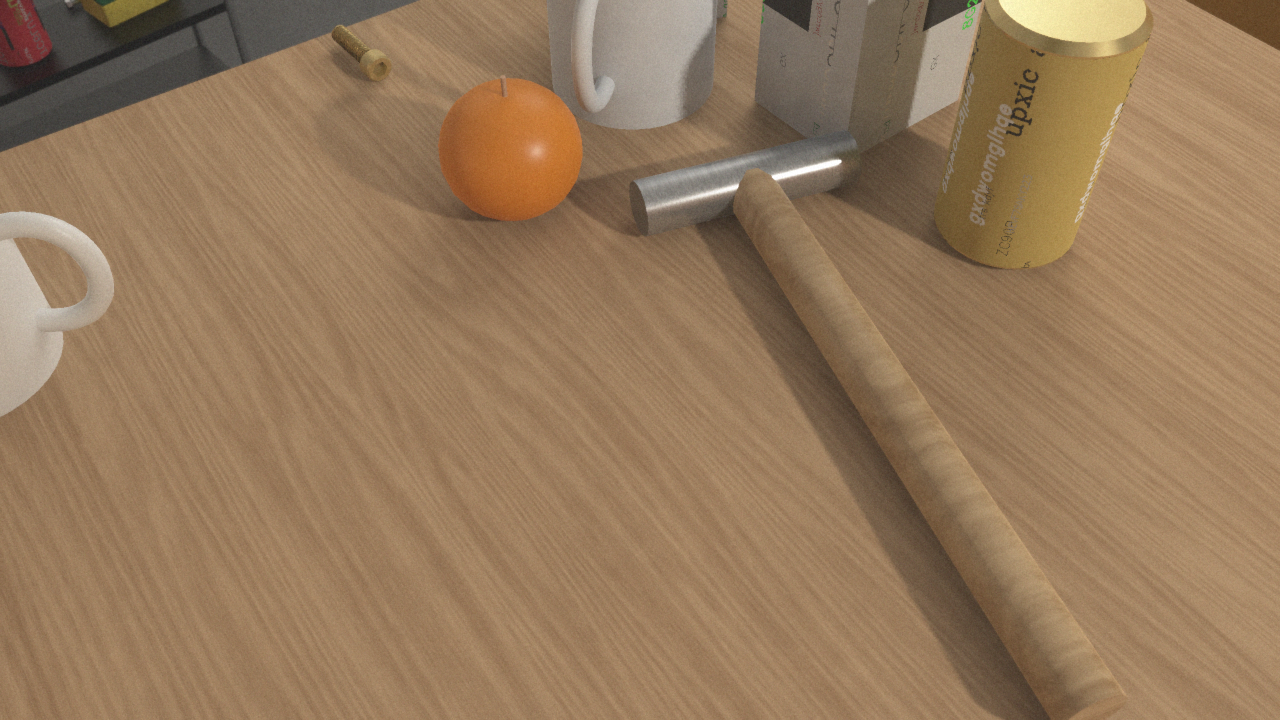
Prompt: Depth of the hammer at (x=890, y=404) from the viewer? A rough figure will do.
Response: In camera coordinates, the hammer at (x=890, y=404) has a depth of 458 millimetres.

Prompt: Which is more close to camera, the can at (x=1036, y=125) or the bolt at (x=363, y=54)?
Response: Between the can at (x=1036, y=125) and the bolt at (x=363, y=54), the lens is nearest to the can.

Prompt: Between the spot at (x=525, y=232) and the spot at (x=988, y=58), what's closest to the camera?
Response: Comparing how far the spot at (x=525, y=232) and the spot at (x=988, y=58) are from the camera, the nearer is the spot at (x=988, y=58).

